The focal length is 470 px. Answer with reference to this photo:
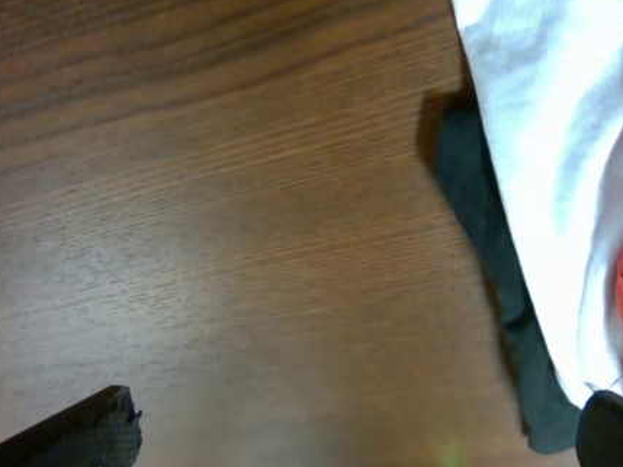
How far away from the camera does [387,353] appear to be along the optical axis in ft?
0.75

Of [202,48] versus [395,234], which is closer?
[202,48]

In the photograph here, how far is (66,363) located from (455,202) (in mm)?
223

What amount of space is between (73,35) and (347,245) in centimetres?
12.0

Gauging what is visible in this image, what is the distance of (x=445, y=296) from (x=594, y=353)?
0.230ft

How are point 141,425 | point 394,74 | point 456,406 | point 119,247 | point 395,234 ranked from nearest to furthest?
point 394,74 → point 395,234 → point 119,247 → point 456,406 → point 141,425

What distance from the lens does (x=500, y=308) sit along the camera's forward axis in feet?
0.66

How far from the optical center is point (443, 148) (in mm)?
159

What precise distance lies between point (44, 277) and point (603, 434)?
231mm

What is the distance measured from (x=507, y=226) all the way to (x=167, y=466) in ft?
0.90

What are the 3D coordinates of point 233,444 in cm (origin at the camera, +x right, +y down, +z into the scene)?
(-4.7, 13.0, 29.3)

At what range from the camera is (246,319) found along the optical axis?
228 mm

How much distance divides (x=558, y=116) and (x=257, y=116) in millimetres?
101

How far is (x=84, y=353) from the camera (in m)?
0.26

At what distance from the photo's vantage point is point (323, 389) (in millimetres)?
251

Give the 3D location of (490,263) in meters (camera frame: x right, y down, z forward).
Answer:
(0.070, 0.012, 0.177)

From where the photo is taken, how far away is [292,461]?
29.8 centimetres

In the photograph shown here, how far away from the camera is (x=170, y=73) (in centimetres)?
16.4

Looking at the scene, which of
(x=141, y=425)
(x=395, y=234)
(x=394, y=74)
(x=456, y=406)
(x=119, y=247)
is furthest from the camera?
(x=141, y=425)

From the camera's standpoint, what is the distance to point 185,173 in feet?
0.61

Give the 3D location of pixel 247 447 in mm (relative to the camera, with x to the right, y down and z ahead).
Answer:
(-39, 132, 293)
